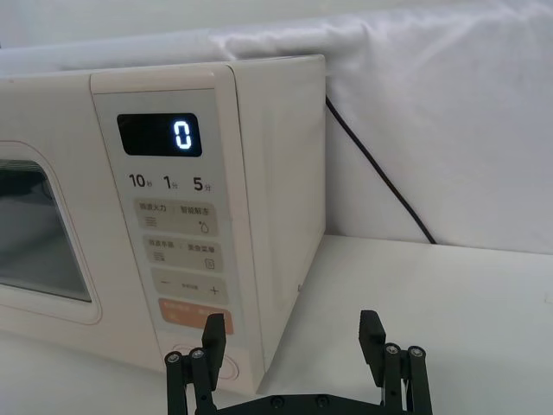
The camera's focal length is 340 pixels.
Which is the closer of the two, the button located at x=232, y=369 or pixel x=78, y=68?
A) the button located at x=232, y=369
B) pixel x=78, y=68
Answer: A
Between pixel x=394, y=273 and the button located at x=232, y=369, how far is it?
A) 254 millimeters
B) 407 millimeters
C) 158 millimeters
D) 654 millimeters
Answer: A
Which of these is closer to the viewer: pixel x=419, y=240 or pixel x=229, y=246?
A) pixel x=419, y=240
B) pixel x=229, y=246
Answer: B
From the camera, how far is pixel x=335, y=279?
A) 1527 millimeters
B) 426 millimeters
C) 807 millimeters
D) 225 millimeters
Answer: B
Find the depth of pixel x=394, y=273.
A) 431 millimeters
B) 611 millimeters
Answer: A
What's the distance to pixel x=57, y=378 from the camera position?
A) 149 millimeters
B) 1358 millimeters
C) 650 millimeters
D) 311 millimeters
Answer: D
What's the depth of pixel x=123, y=41 in this frame?
A) 774 millimeters
B) 487 millimeters
Answer: B
